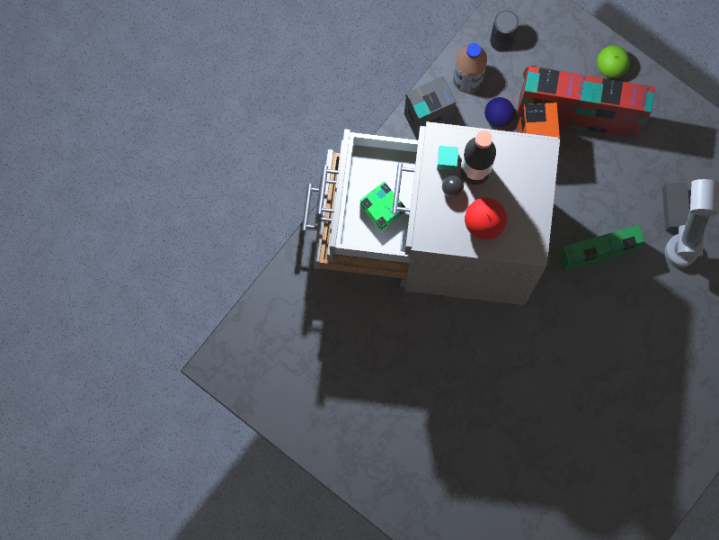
Input: What's the spatial distance between the ball near column 452, row 186 and the spot at column 312, row 267 (feet)? Answer in JSON.
Output: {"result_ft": 1.8}
Input: Verify: the spot at column 73, row 89 has smaller depth from the camera than the block near column 448, row 157. Answer in JSON.
Output: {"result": false}
Input: What depth would a depth sensor at the camera report for the spot at column 346, row 279 (feet)? Answer in JSON.
Output: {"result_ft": 12.2}
